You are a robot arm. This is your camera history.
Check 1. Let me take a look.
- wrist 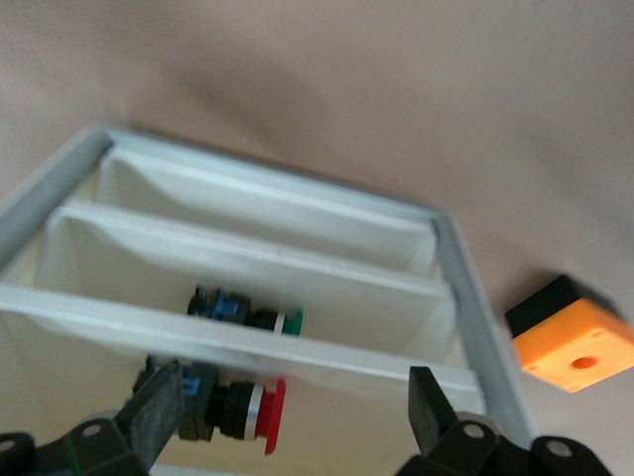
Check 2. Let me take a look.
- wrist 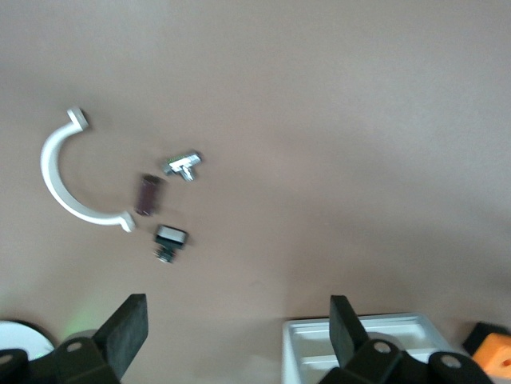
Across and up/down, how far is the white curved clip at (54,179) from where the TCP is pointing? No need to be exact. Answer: 31 centimeters to the left, 6 centimeters up
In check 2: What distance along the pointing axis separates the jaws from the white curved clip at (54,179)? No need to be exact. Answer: Approximately 32 centimeters
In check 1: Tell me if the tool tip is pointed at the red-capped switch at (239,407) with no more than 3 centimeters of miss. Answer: No
